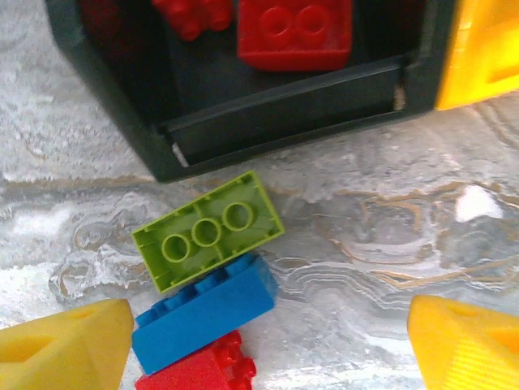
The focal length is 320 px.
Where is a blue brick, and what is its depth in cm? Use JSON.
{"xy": [203, 313], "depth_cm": 13.4}
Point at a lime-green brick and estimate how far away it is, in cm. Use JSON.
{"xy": [207, 231], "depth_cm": 14.8}
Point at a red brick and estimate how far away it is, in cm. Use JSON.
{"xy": [199, 372], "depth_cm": 13.3}
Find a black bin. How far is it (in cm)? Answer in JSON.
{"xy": [276, 110], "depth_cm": 12.3}
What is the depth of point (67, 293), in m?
0.173
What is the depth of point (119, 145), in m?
0.171
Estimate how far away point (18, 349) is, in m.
0.071
